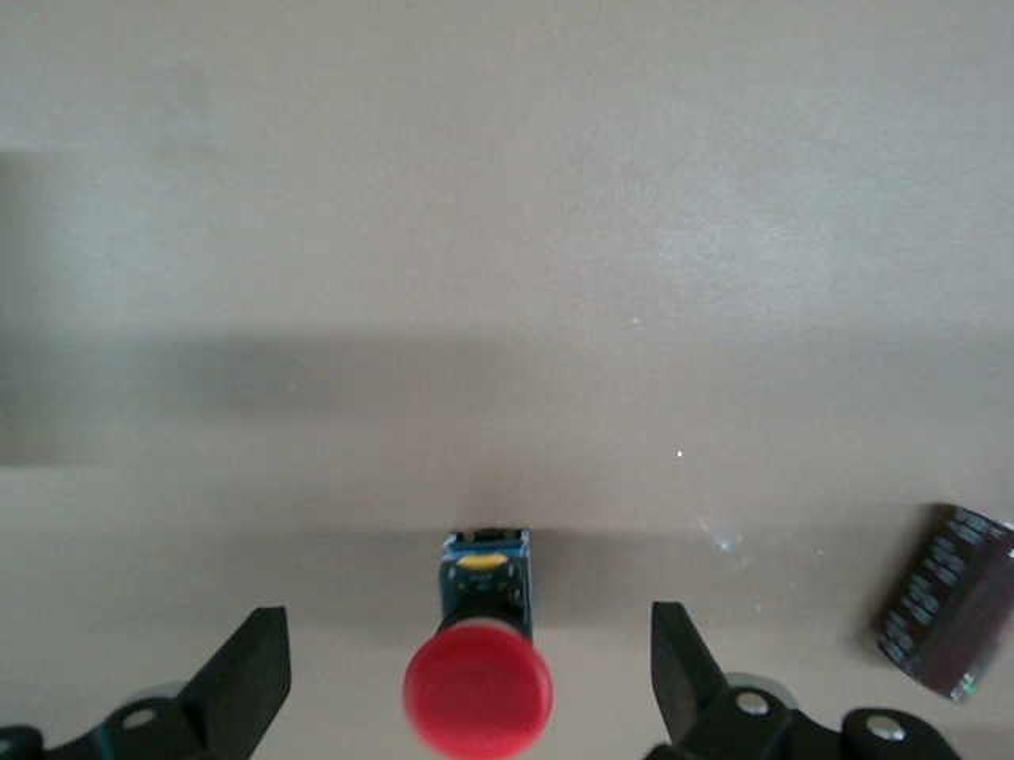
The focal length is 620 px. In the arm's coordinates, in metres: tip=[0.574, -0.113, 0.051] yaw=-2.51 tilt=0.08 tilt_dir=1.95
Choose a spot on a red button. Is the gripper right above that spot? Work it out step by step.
Red button: at (477, 691)
Going straight down, the gripper lands at: (482, 560)
Error right in the image: about 0.001 m
Error up in the image: about -0.019 m
Image right, in the arm's axes = (cos(yaw), sin(yaw)) = (cos(-2.51), sin(-2.51)) = (-0.807, -0.590)
Image up, in the arm's axes = (-sin(yaw), cos(yaw)) = (0.590, -0.807)
Move = error right * image right + error up * image up = 0.001 * (-0.807, -0.590) + (-0.019) * (0.590, -0.807) = (-0.012, 0.015) m
New position = tip + move = (0.574, -0.113) + (-0.012, 0.015) = (0.562, -0.098) m
Length of the move = sqrt((-0.012)^2 + 0.015^2) = 0.019 m
Lined up (within 0.02 m)? 0.019 < 0.02, so yes
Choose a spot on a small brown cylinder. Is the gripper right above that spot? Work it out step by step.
Small brown cylinder: at (949, 605)
Going straight down, the gripper lands at: (482, 560)
Error right in the image: about 0.162 m
Error up in the image: about -0.026 m
Image right, in the arm's axes = (cos(yaw), sin(yaw)) = (cos(-2.51), sin(-2.51)) = (-0.807, -0.590)
Image up, in the arm's axes = (-sin(yaw), cos(yaw)) = (0.590, -0.807)
Move = error right * image right + error up * image up = 0.162 * (-0.807, -0.590) + (-0.026) * (0.590, -0.807) = (-0.146, -0.075) m
New position = tip + move = (0.574, -0.113) + (-0.146, -0.075) = (0.428, -0.188) m
Length of the move = sqrt((-0.146)^2 + (-0.075)^2) = 0.164 m
Lined up (within 0.02 m)? 0.164 >= 0.02, so no
